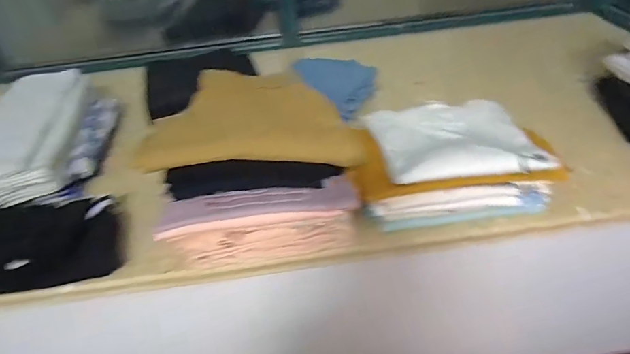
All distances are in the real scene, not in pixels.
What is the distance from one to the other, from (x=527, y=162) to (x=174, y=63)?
0.866m

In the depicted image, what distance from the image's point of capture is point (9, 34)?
1.153 metres

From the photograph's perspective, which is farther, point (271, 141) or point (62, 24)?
point (62, 24)

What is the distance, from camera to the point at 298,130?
1.770 feet

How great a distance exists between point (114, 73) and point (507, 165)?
875mm

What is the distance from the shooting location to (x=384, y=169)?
0.584 m

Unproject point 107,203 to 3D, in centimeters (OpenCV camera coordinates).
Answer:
(-33.2, 4.2, 63.5)

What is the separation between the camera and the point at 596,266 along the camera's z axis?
3.597ft

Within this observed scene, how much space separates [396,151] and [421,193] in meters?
0.072

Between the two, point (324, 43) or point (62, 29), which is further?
point (62, 29)

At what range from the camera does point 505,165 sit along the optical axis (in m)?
0.539

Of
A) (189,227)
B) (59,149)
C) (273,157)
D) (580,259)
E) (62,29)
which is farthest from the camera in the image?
(62,29)

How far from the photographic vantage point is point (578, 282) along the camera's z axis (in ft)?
3.659

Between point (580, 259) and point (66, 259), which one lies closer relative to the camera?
point (66, 259)

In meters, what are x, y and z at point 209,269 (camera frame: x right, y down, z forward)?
(-0.152, 0.135, 0.575)

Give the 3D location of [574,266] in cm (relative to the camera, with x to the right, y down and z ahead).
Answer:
(73.3, 25.3, 112.0)

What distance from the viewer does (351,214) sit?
56.5 centimetres

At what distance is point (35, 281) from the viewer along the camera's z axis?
67.2 cm

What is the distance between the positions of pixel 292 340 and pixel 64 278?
2.099 feet

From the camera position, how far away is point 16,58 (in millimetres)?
1164

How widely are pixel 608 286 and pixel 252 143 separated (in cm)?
110.8

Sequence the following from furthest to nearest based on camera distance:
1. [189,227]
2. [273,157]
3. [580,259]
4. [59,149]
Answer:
[580,259] → [59,149] → [189,227] → [273,157]

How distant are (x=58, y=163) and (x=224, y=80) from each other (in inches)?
13.33
